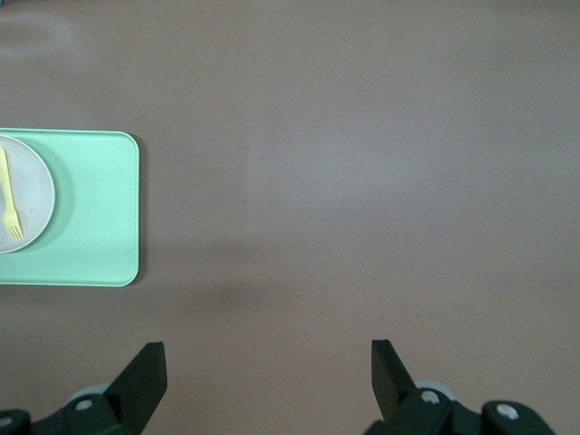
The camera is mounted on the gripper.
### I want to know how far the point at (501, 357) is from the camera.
0.629 metres

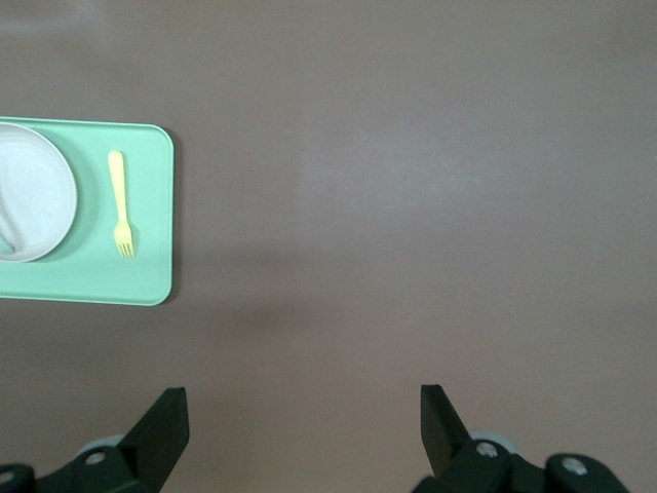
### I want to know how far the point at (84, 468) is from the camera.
0.099 metres

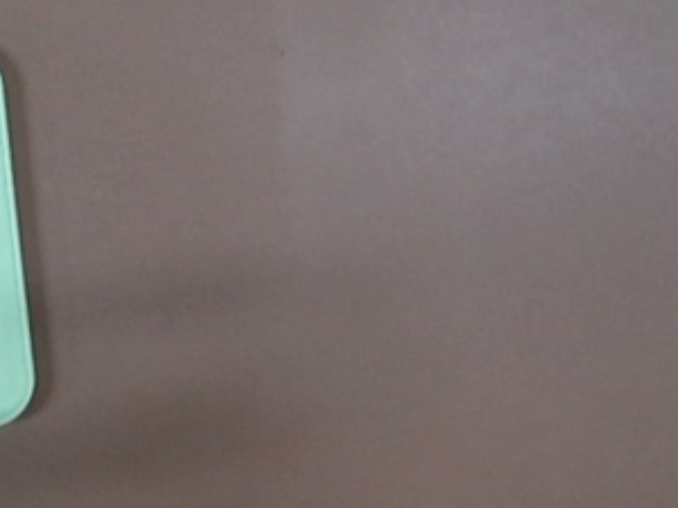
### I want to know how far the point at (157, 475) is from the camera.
0.618 metres

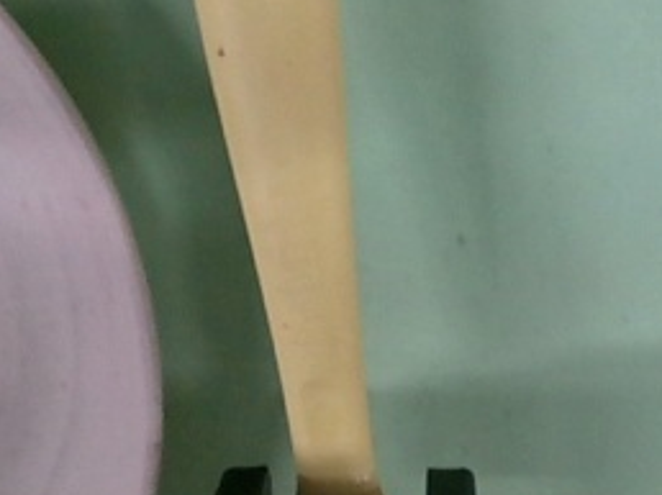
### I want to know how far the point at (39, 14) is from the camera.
0.186 metres

